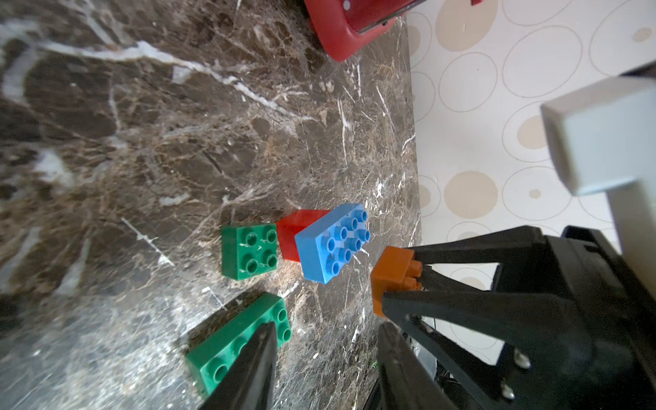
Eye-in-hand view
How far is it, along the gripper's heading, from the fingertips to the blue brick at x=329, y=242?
6.4 cm
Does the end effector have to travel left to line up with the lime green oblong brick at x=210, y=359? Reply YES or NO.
YES
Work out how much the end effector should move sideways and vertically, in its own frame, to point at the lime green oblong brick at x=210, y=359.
left by 6.5 cm, down by 4.5 cm
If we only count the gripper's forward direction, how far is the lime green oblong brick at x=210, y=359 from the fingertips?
1.7 cm
